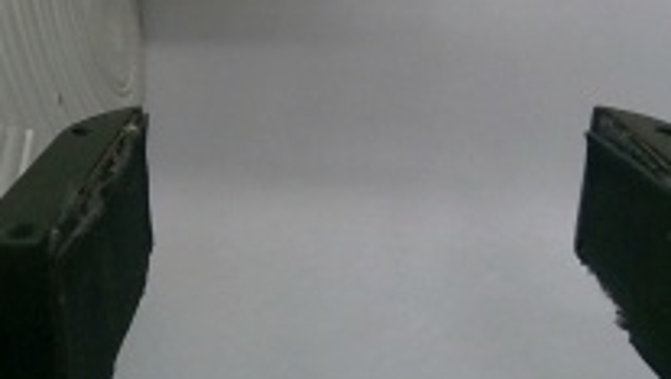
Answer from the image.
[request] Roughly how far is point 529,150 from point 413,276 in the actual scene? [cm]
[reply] 5.0 cm
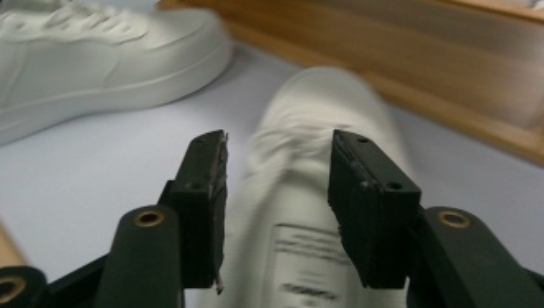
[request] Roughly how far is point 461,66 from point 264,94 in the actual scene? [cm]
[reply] 18.9 cm
